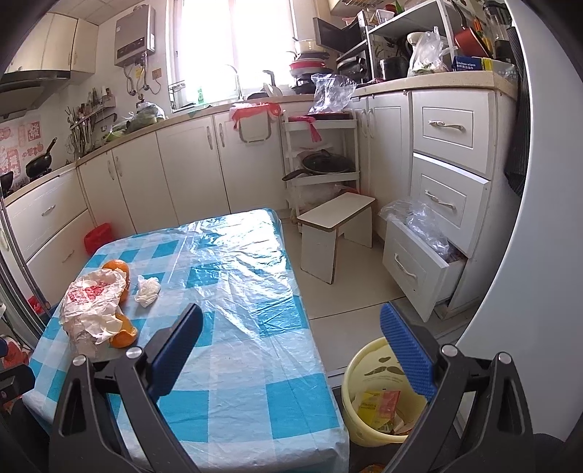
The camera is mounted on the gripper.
Would the crumpled white tissue at (147, 291) be more than 60cm from the camera in this shot?
Answer: No
Is the gap between the camera and the low white stool at (335, 225) smaller than 40cm?
Answer: No
From this vantage point, how far off is the surface at (351, 349), in centimetres?
Answer: 63.5cm.
The low white stool at (335, 225) is how far from the yellow bin at (368, 393), in centimetres?
Answer: ~56.0cm
